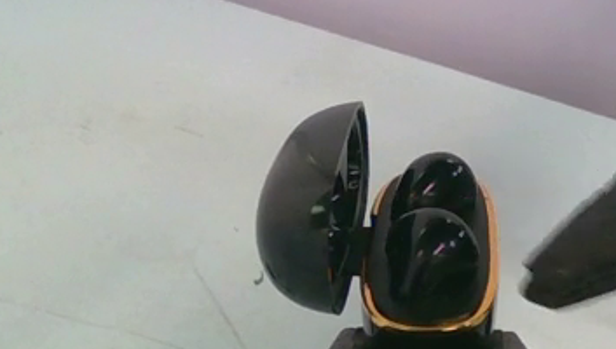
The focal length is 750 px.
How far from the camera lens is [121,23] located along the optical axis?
2.491 ft

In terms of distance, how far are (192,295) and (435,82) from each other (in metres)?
0.355

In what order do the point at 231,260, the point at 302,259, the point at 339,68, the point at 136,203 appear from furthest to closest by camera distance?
the point at 339,68, the point at 136,203, the point at 231,260, the point at 302,259

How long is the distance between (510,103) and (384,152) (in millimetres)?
160

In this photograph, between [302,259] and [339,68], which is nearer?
[302,259]

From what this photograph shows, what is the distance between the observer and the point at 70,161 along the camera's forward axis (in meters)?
0.548

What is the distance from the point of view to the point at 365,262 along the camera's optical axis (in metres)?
0.121

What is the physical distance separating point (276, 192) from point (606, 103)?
2.194 feet

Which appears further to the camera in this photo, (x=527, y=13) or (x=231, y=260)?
(x=527, y=13)

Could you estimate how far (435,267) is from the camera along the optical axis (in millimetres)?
117

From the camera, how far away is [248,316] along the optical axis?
1.379 ft

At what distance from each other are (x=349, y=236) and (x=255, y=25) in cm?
68.1

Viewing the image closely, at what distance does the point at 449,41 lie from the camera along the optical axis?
769mm

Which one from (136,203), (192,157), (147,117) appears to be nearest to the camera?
(136,203)

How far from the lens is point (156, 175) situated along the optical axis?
539mm

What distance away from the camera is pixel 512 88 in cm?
70.3

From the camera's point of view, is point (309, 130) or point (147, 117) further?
point (147, 117)

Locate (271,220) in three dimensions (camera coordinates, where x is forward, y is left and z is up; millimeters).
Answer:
(117, 5, -7)

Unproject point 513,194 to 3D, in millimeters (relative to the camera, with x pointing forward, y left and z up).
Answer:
(544, -153, -14)

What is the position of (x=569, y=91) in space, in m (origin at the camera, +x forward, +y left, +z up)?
(0.727, -0.260, 0.084)

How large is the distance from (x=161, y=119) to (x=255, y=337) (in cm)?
25.0

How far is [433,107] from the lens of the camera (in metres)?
0.655
